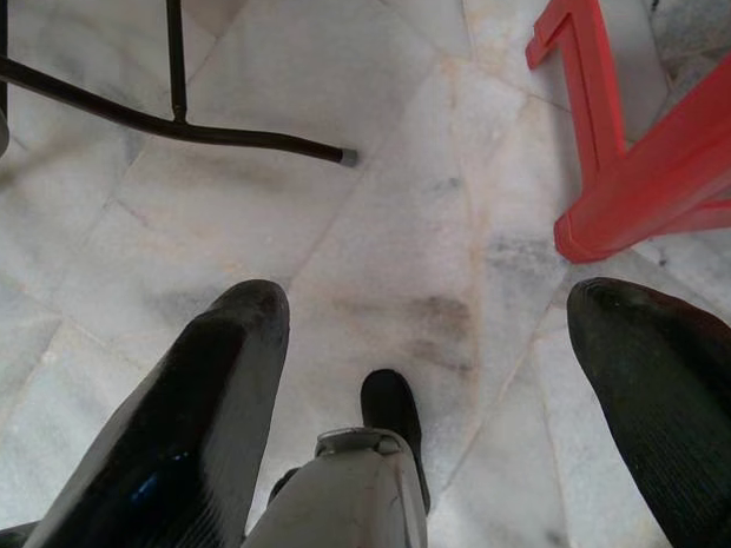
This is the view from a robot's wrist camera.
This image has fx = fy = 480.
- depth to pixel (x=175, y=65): 60.5 centimeters
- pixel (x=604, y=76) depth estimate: 51.0 centimeters
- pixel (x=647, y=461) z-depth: 7.6 centimeters
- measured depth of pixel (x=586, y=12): 53.1 centimeters
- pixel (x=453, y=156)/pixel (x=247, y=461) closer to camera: Pixel (x=247, y=461)
